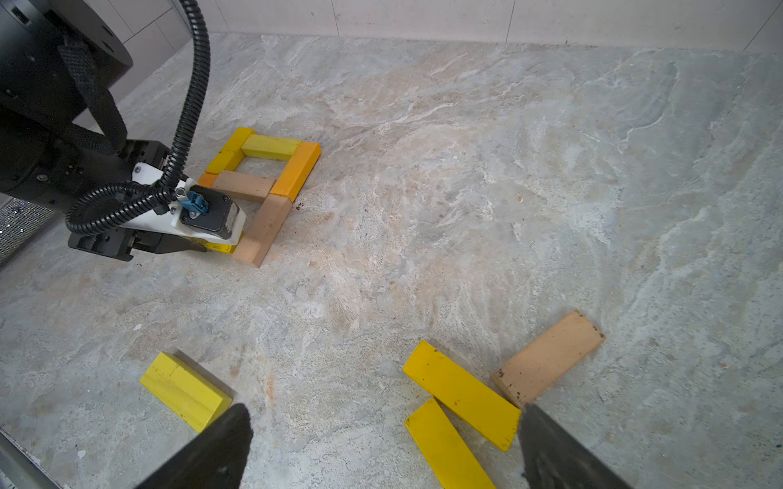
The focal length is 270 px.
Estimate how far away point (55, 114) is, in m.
0.18
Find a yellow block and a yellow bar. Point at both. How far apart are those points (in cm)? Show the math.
Yellow block: at (444, 379), depth ≈ 22.3 cm
Yellow bar: at (197, 401), depth ≈ 24.1 cm
Gap in the image plane ≈ 21.5 cm
Depth gap = 24.1 − 22.3 = 1.8 cm
Distance = √(gap in the image plane² + depth gap²) = √(21.5² + 1.8²) = 21.6 cm
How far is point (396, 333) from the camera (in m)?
0.26
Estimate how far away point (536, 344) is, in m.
0.23
